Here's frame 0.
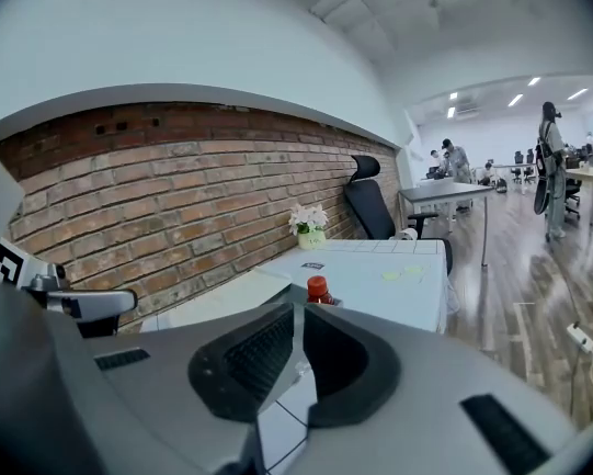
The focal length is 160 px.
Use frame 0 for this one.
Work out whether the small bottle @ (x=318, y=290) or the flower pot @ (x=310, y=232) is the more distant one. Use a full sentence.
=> Out of the small bottle @ (x=318, y=290) and the flower pot @ (x=310, y=232), the one further from the camera is the flower pot.
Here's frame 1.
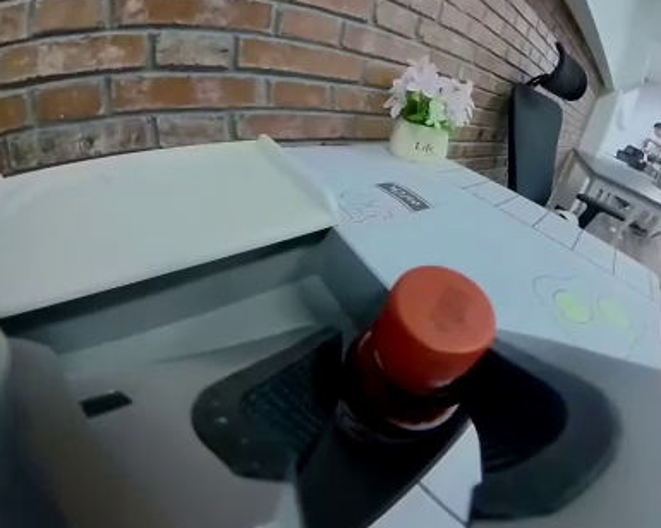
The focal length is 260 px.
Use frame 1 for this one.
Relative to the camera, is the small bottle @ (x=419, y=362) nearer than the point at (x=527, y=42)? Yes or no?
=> yes
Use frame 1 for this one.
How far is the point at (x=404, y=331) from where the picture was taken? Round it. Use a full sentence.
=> The estimated depth of the point at (x=404, y=331) from the camera is 0.08m.
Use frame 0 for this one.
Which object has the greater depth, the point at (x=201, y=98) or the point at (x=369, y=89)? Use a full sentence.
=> Between the point at (x=201, y=98) and the point at (x=369, y=89), the one lying at greater depth is the point at (x=369, y=89).
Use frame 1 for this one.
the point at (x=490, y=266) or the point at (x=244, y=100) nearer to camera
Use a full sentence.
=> When the point at (x=490, y=266) and the point at (x=244, y=100) are compared by distance to the camera, the closer is the point at (x=490, y=266).
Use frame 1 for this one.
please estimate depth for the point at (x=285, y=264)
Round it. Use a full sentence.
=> The range from the camera to the point at (x=285, y=264) is 0.18m.
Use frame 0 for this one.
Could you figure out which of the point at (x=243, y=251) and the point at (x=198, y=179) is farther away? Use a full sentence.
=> When the point at (x=243, y=251) and the point at (x=198, y=179) are compared by camera distance, the farther is the point at (x=243, y=251).
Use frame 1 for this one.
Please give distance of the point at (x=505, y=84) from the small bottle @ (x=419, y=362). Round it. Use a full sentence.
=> As the crow flies, the point at (x=505, y=84) to the small bottle @ (x=419, y=362) is 0.99m.
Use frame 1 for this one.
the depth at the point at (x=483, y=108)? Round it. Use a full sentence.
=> Seen from the camera, the point at (x=483, y=108) lies at a depth of 0.63m.
